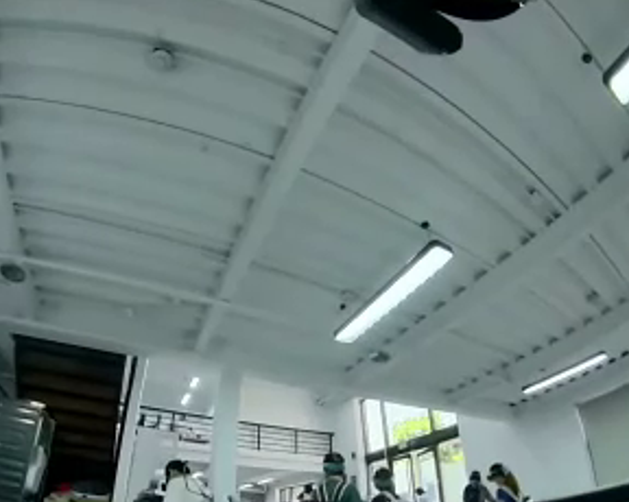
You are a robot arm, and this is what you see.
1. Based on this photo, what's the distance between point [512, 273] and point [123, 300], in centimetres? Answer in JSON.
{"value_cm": 310.4}
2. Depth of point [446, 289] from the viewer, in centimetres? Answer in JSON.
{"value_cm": 274.9}
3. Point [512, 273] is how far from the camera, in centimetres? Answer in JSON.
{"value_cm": 239.4}
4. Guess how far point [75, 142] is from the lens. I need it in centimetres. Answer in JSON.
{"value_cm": 155.1}
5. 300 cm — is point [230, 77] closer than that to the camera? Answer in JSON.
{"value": true}
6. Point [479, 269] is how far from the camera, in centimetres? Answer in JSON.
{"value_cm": 259.6}
